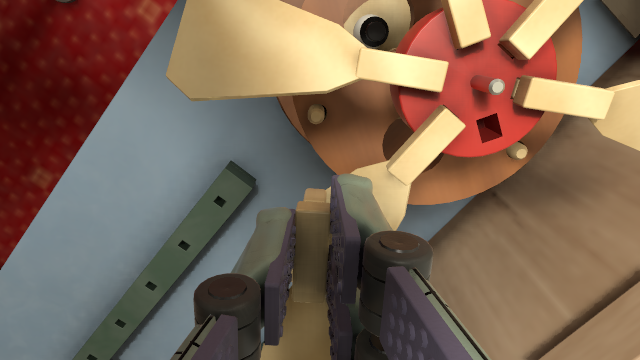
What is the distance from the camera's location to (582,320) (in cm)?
28.8

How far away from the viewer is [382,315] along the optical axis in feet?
0.276

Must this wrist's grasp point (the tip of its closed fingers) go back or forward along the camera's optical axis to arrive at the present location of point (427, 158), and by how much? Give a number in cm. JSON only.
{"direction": "forward", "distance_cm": 4.3}

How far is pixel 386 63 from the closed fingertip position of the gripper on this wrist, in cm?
8.2

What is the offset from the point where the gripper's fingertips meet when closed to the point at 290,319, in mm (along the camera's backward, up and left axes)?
(-27, -29, 9)

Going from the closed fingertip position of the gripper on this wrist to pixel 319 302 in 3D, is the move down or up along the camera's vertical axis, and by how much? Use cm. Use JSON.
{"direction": "down", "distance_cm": 2.0}

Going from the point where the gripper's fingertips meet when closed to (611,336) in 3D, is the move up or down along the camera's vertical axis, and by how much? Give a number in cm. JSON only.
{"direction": "down", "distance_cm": 7.3}

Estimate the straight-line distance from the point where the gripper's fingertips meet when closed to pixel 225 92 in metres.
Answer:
0.075

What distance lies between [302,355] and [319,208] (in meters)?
0.061

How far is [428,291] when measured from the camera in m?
0.073

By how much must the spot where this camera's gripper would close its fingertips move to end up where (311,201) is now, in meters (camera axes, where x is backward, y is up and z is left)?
(-0.017, 0.016, 0.000)

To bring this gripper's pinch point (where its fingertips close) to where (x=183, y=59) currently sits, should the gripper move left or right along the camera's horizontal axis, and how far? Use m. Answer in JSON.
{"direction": "left", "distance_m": 0.052}

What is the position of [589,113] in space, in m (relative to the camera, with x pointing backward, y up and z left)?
(-0.165, 0.027, -0.109)

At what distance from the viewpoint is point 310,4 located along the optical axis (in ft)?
0.738

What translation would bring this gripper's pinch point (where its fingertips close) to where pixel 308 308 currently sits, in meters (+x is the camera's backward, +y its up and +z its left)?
(-0.021, -0.023, 0.002)

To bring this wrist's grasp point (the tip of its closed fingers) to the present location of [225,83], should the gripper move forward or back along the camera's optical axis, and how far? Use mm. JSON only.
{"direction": "forward", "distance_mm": 32}

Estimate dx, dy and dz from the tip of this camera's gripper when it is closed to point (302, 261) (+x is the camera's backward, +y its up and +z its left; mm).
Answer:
(-13, -4, 3)

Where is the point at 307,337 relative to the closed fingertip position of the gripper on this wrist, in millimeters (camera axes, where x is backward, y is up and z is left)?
(-25, -35, 2)
